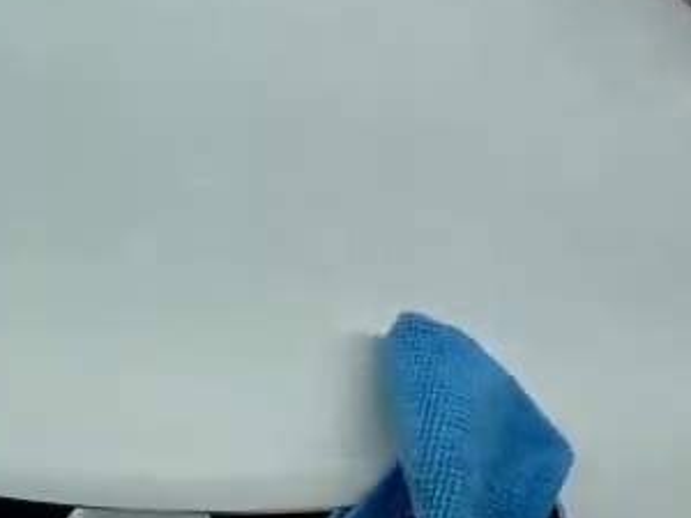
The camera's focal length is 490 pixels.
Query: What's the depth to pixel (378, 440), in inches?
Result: The depth is 5.5 in.
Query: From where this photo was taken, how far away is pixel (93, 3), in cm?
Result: 16.8 cm or so.
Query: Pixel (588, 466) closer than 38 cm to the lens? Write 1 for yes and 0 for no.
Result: 1
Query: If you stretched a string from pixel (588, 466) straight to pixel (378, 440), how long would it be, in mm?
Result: About 94 mm.
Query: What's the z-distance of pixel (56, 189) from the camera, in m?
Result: About 0.133 m from the camera.
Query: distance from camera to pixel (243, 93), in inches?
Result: 6.9 in.
